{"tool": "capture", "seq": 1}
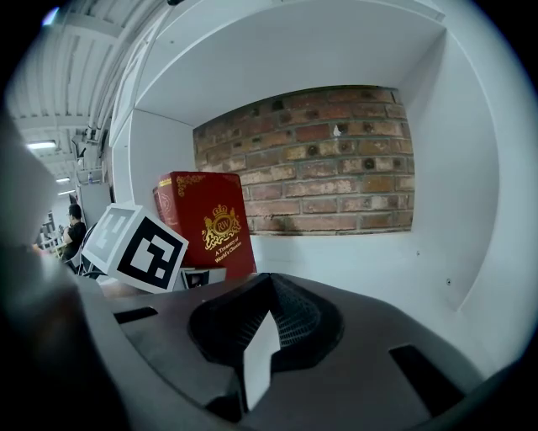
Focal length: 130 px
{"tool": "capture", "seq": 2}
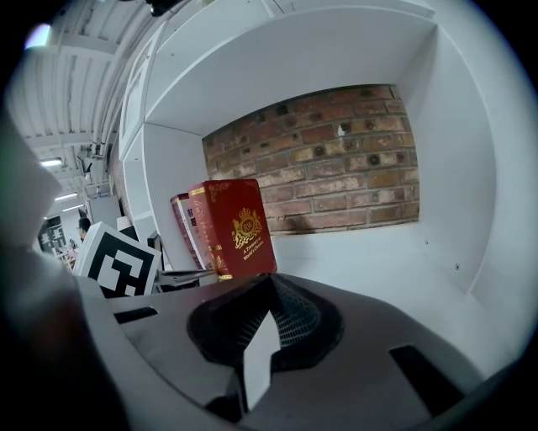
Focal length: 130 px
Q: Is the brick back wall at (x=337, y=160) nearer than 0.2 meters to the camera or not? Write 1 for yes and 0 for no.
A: 0
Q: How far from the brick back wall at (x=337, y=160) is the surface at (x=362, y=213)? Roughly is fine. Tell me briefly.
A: 0.20 meters or so.
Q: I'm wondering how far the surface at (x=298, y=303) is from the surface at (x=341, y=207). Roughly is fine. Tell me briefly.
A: Around 0.40 meters.
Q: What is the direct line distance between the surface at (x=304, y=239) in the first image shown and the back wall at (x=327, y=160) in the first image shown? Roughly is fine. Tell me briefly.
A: About 0.25 meters.
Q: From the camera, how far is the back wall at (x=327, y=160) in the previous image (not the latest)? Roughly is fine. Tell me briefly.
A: 0.36 meters, roughly.
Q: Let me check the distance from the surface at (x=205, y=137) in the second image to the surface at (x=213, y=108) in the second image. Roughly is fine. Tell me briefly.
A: That's roughly 0.27 meters.
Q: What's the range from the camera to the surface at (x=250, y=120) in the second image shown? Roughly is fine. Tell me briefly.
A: Roughly 0.42 meters.
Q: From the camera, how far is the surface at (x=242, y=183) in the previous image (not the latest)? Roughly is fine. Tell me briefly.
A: I'd say 0.46 meters.
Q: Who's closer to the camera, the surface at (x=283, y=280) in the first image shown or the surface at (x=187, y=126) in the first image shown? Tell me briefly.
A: The surface at (x=283, y=280) in the first image shown is in front.
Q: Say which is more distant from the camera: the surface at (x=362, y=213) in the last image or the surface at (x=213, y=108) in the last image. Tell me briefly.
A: The surface at (x=362, y=213) in the last image, I'd say.
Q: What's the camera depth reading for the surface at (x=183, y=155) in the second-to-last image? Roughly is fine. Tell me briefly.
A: It's roughly 0.36 meters from the lens.
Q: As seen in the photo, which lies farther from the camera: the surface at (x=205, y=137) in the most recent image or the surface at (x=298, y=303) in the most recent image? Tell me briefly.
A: The surface at (x=205, y=137) in the most recent image is the more distant one.
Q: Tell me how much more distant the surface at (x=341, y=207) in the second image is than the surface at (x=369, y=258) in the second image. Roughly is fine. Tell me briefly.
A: Estimated 0.08 meters.
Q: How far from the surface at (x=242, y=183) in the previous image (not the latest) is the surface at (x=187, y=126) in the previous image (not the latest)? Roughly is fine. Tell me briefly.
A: It's about 0.30 meters.
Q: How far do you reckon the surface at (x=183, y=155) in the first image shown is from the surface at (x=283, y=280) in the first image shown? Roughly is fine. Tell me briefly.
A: I get 0.48 meters.
